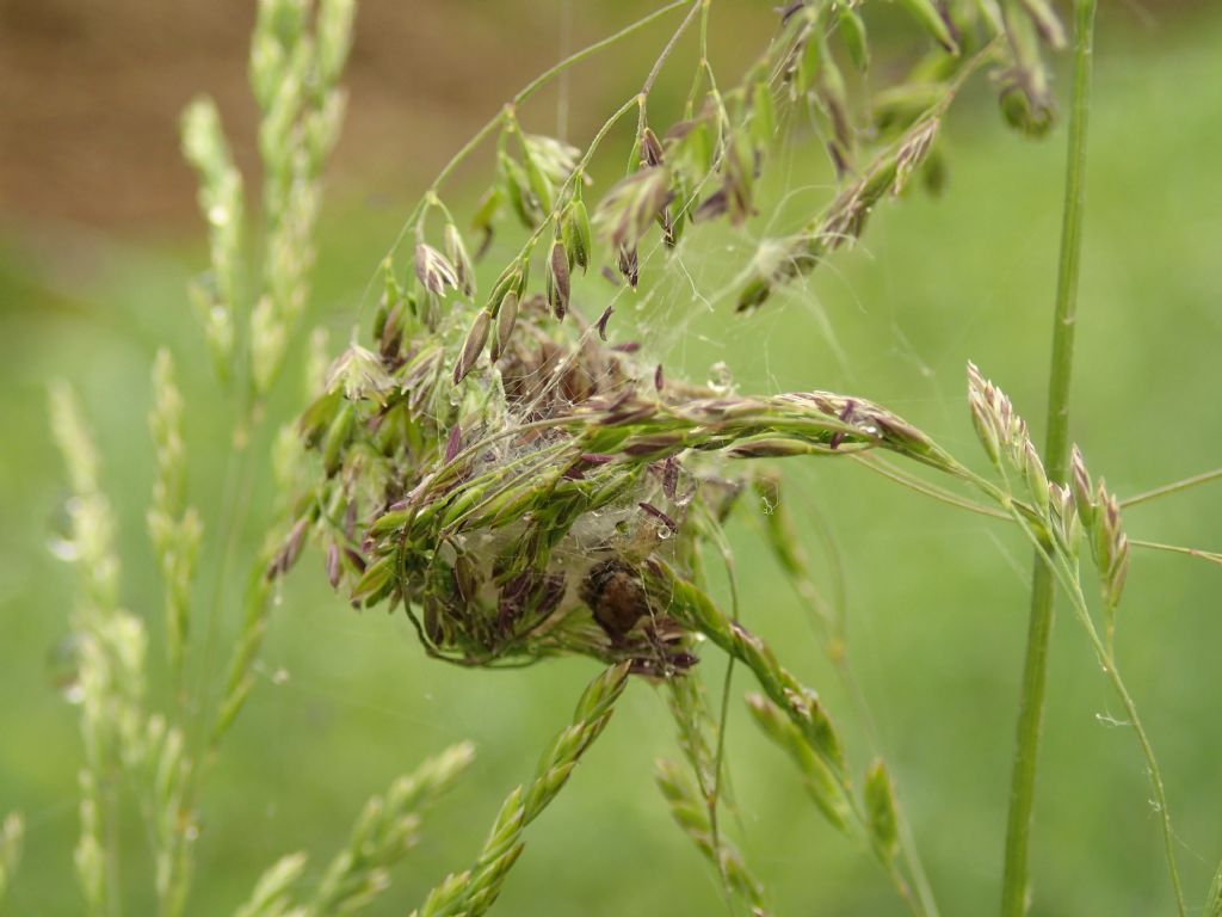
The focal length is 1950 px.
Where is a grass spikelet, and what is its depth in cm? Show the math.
Location: (171, 511)
Opposite edges: (164, 350), (181, 682)
Size in the image = sqrt((181 - 164)**2 + (682 - 350)**2) = 332 px
Actual size ~ 2.1 cm
Distance from the camera = focal length * actual size / size in the image = 1950 * 2.1 / 332 = 12.3 cm
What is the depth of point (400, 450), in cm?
9.8
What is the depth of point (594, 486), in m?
0.090
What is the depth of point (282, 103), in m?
0.127
